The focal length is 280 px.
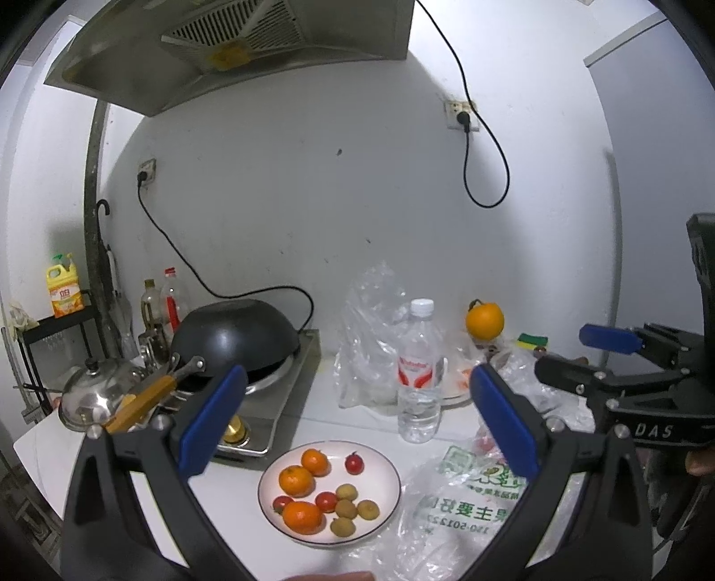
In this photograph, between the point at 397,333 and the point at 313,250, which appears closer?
the point at 397,333

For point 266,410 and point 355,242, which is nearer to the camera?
point 266,410

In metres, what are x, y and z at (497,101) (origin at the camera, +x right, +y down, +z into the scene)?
(0.402, -0.531, 0.564)

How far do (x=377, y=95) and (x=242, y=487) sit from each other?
882 millimetres

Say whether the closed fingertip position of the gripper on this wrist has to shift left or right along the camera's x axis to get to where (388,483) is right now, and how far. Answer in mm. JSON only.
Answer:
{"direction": "right", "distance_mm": 42}

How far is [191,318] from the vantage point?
0.491 metres

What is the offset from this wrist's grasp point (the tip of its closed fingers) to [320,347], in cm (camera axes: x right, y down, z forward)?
(-9.7, 12.8, 61.1)

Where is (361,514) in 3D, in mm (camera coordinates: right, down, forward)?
(7, 261, 237)

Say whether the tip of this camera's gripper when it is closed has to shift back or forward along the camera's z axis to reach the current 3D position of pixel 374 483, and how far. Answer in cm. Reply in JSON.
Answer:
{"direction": "forward", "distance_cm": 16.6}

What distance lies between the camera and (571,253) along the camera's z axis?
0.624m

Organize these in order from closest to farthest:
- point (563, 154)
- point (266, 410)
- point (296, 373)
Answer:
point (266, 410), point (296, 373), point (563, 154)

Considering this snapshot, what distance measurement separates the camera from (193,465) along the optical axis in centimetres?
6.0

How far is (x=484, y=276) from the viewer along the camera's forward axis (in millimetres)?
665

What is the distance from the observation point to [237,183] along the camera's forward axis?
2.202 feet

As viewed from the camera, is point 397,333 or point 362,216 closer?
point 397,333

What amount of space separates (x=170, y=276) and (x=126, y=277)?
1.193ft

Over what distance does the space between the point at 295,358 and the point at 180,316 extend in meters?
0.371

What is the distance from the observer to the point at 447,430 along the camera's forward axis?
400 mm

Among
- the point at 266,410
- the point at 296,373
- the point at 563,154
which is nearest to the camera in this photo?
the point at 266,410

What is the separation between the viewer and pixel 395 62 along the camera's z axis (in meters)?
0.569

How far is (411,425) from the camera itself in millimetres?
376

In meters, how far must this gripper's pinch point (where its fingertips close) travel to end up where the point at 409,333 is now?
0.250

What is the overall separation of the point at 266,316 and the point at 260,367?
0.389ft

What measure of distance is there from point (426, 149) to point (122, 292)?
1119 millimetres

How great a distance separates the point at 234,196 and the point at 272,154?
0.157m

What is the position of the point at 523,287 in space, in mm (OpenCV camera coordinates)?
(466, -4, 659)

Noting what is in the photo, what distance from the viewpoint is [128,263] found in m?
0.739
